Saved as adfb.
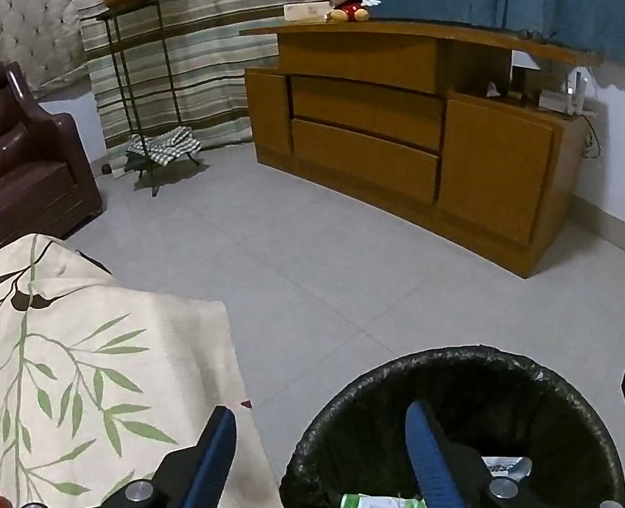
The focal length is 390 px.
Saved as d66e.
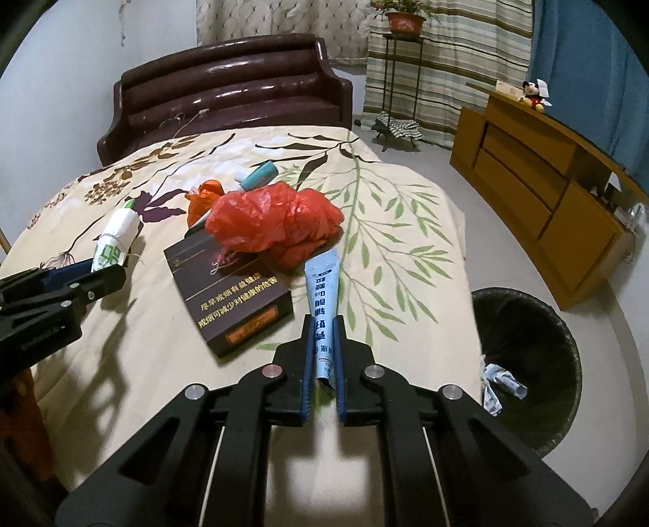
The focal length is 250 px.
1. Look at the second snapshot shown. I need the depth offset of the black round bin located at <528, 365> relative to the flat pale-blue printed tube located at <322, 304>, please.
14.8 cm.
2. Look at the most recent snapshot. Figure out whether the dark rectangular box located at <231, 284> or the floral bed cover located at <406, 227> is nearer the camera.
The dark rectangular box.
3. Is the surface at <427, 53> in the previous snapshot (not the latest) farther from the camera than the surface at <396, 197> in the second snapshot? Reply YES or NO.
YES.
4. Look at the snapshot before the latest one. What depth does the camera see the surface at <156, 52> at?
167.1 cm.
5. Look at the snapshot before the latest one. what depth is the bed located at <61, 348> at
18.7 cm.
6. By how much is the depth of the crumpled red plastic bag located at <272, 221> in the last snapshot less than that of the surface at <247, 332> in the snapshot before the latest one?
87.6 cm.
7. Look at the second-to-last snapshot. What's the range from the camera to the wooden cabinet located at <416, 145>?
116.7 cm.
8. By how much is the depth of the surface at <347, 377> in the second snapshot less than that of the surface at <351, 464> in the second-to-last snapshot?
20.3 cm.
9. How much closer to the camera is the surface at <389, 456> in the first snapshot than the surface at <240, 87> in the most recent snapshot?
127.6 cm.
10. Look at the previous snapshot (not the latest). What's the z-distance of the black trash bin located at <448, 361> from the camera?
29.1 cm.
